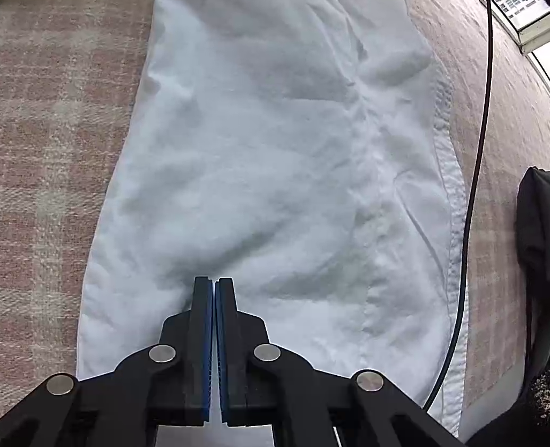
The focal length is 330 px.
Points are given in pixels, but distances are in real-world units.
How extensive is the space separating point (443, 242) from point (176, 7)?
0.23 metres

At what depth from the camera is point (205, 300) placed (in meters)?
0.10

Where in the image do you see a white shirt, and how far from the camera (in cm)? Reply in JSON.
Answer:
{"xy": [271, 116], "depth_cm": 16.6}

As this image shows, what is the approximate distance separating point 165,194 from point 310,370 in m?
0.10

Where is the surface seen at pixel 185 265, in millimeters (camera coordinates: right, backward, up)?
(-36, -130, -17)

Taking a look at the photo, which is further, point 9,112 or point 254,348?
point 9,112

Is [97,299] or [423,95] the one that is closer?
[97,299]

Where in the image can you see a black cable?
(482, 137)

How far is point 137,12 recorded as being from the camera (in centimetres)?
16.4

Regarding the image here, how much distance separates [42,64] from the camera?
0.430ft

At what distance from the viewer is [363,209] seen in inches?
6.97

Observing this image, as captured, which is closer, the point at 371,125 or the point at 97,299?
the point at 97,299

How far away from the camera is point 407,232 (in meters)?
0.19

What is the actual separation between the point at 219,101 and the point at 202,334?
4.57 inches

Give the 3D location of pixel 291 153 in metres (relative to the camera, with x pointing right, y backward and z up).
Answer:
(0.009, -0.165, 0.035)

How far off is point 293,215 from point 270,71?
82 mm

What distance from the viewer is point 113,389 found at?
0.06 m

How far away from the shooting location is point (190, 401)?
6.5cm

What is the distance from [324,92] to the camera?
0.592 feet
